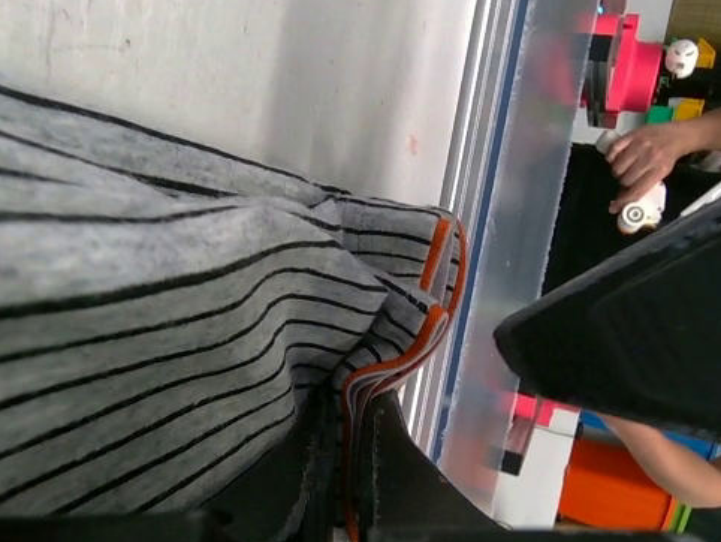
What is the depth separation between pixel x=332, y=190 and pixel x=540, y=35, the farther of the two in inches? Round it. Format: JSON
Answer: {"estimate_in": 8}
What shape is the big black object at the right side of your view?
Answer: It is a broad, flat-sided piece that narrows to a blunt, rounded corner.
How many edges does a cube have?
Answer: A cube has twelve edges.
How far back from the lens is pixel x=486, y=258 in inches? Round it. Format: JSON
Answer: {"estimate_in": 13}
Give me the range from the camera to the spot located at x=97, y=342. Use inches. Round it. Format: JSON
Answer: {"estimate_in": 3}
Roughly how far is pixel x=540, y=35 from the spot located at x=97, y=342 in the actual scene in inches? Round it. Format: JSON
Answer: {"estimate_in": 14}
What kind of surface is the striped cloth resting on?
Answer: A pale, slightly marked flat surface
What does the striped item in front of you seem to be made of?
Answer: Soft knit fabric
